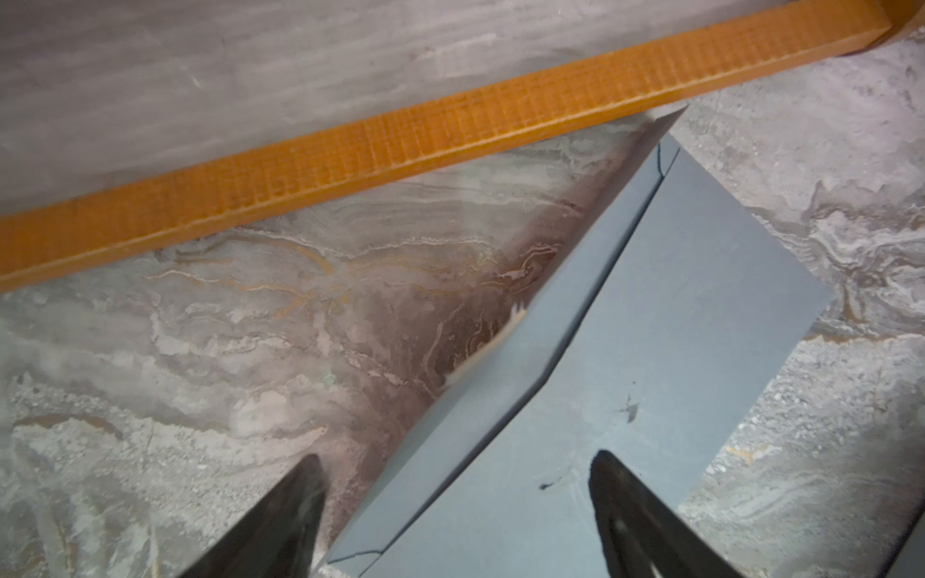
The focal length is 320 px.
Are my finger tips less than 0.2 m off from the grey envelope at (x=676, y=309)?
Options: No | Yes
Yes
